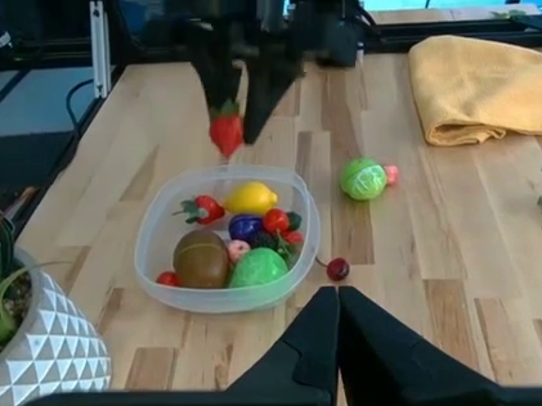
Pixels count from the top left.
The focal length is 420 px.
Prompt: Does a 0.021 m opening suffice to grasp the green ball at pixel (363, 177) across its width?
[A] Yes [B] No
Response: [B]

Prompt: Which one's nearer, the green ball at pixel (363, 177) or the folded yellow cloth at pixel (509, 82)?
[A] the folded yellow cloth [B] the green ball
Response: [B]

